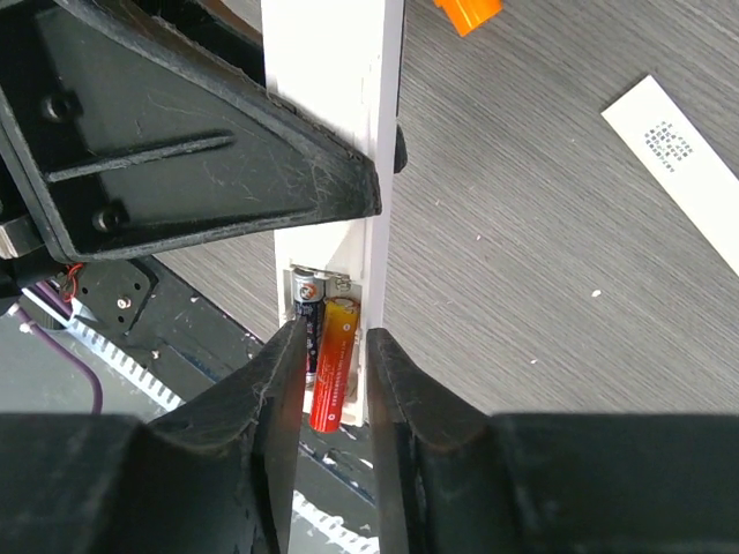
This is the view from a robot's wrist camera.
Comparing pixel x=716, y=35 with pixel x=291, y=287, the nearer to the camera is pixel x=291, y=287.
The picture puts pixel x=133, y=404 at a depth of 18 inches.
The depth of pixel x=642, y=356 is 13 inches.
The vector from pixel x=291, y=287 to pixel x=680, y=100 has a length of 10 inches.
The depth gap between pixel x=461, y=492 and the farther pixel x=680, y=100 is 9 inches.
Pixel x=416, y=210 lies at roughly 13 inches from the camera.
